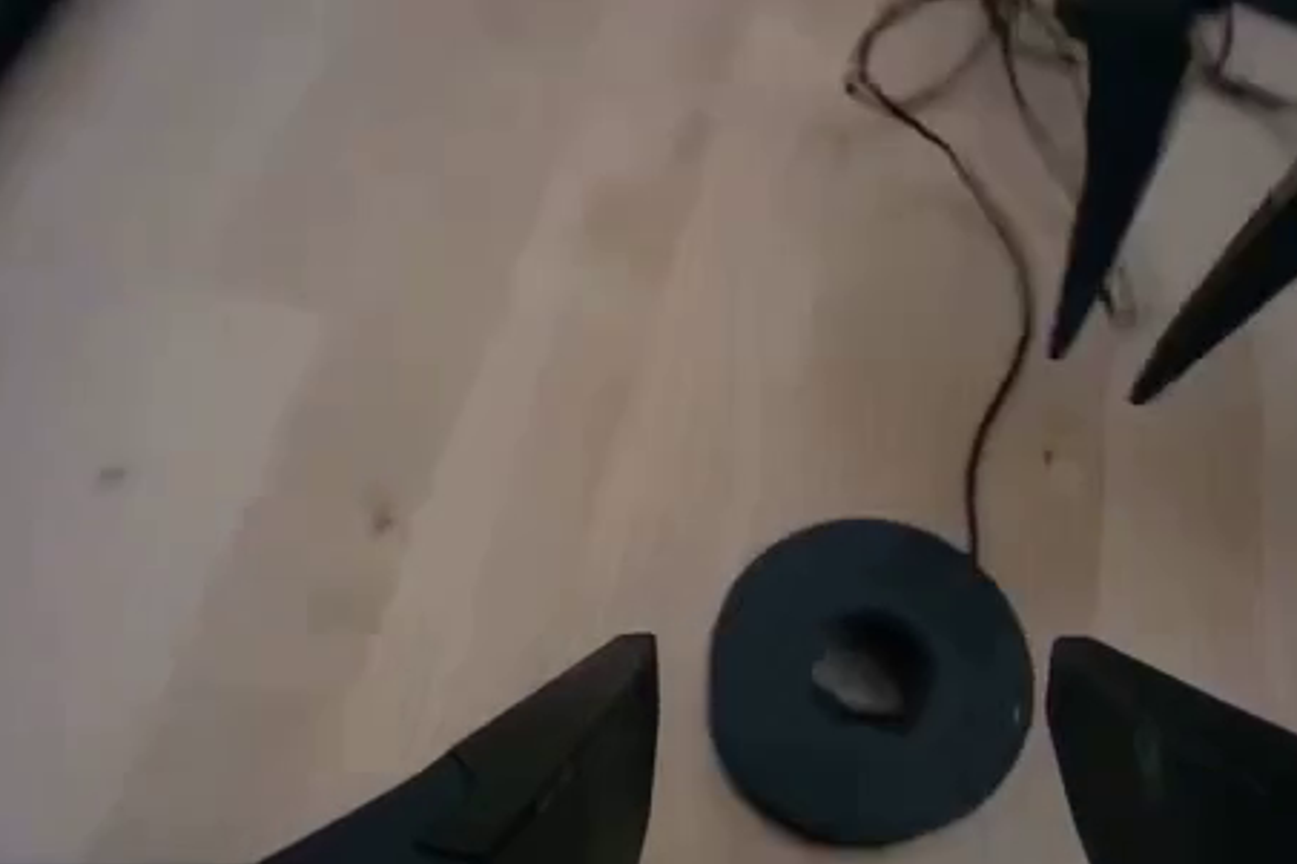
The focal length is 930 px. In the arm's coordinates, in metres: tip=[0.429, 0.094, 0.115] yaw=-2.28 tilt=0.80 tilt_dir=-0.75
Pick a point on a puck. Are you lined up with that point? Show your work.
Puck: pixel (873, 681)
Spot straight below the gripper: (804, 796)
Gap right in the picture ≈ 0.015 m
Gap up in the picture ≈ 0.025 m
Picture right, in the arm's axes = (cos(yaw), sin(yaw)) = (cos(-2.28), sin(-2.28)) = (-0.651, -0.759)
Picture up, in the arm's axes = (-sin(yaw), cos(yaw)) = (0.759, -0.651)
Move = gap right * picture right + gap up * picture up = 0.015 * (-0.651, -0.759) + 0.025 * (0.759, -0.651) = (0.009, -0.028) m
Goal = tip + move = (0.429, 0.094) + (0.009, -0.028) = (0.438, 0.066) m
Distance to move = sqrt(0.009^2 + (-0.028)^2) = 0.029 m
Lined up (within 0.02 m)? 0.029 >= 0.02, so no
